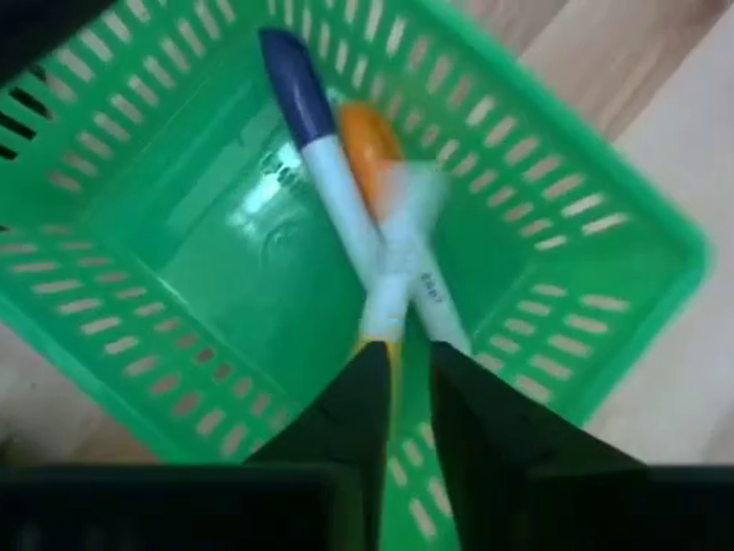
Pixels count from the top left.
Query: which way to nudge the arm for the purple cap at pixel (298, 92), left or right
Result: left
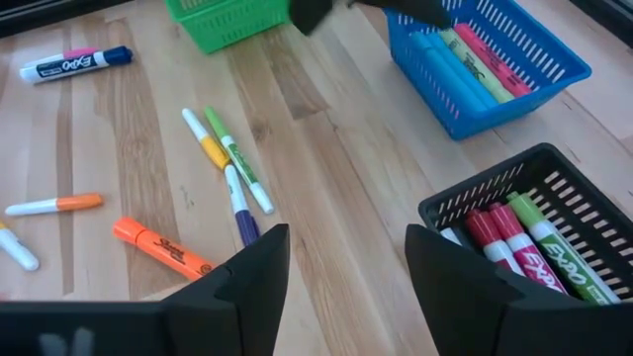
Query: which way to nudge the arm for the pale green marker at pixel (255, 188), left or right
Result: left
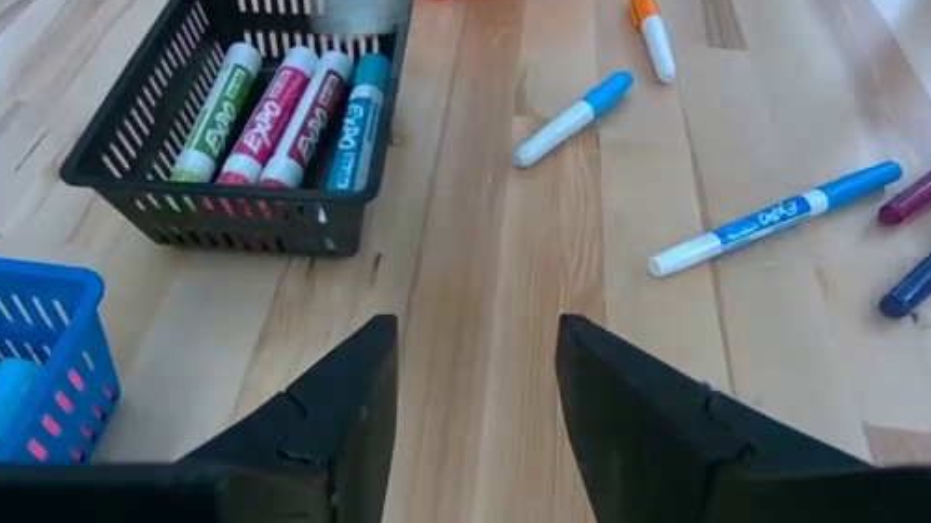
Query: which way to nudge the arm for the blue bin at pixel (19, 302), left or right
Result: left
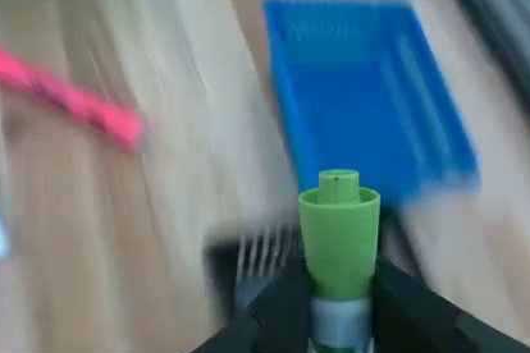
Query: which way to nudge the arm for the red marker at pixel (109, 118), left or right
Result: left
